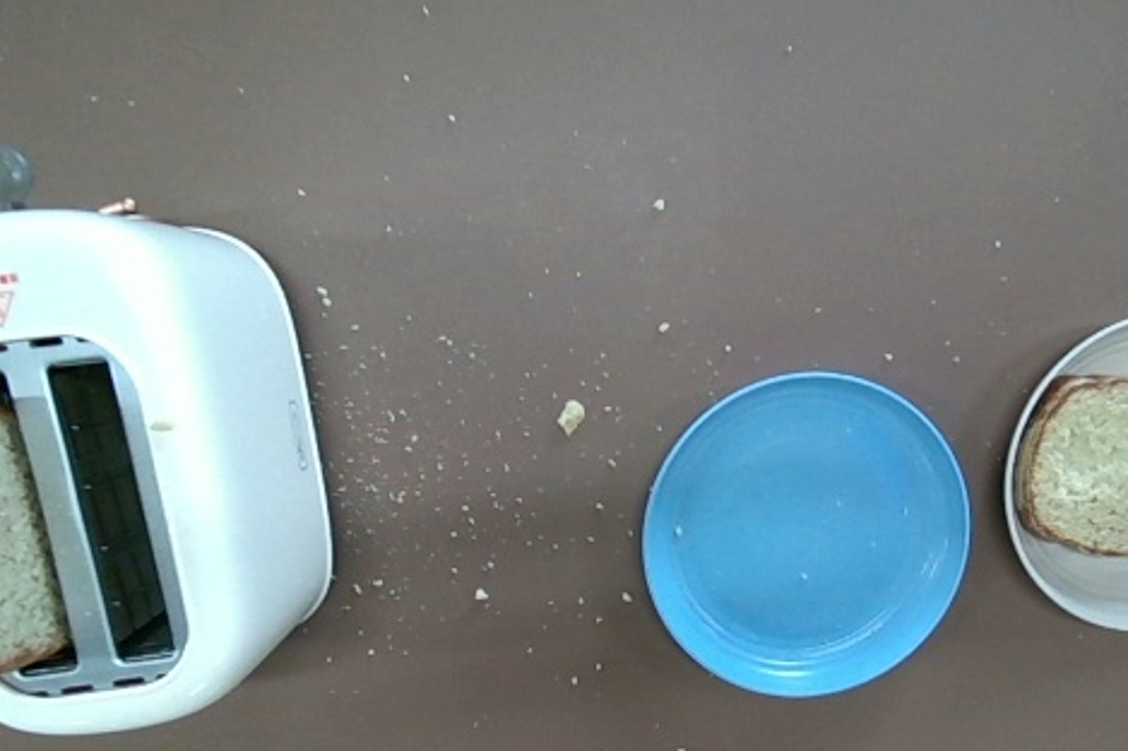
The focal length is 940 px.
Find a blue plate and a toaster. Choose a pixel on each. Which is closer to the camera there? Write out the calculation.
Blue plate: pixel (809, 513), depth ≈ 57.0 cm
Toaster: pixel (135, 340), depth ≈ 37.3 cm
Comparison: 37.3 < 57.0
Closer: toaster
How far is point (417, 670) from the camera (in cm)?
57.6
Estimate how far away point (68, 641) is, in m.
0.401
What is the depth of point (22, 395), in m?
0.377
